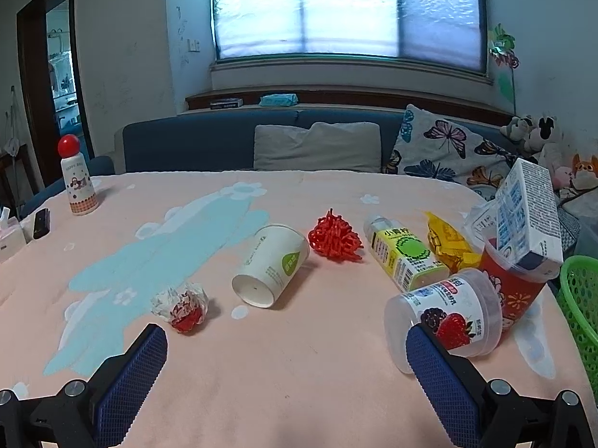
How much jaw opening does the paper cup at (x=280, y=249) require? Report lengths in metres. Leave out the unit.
0.053

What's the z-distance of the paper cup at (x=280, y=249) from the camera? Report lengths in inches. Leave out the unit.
13.0

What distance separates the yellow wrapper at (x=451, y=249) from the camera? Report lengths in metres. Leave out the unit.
0.302

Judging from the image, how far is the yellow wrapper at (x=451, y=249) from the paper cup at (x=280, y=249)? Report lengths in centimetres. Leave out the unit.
19.9

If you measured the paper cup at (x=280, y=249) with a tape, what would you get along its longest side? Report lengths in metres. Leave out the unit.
0.101

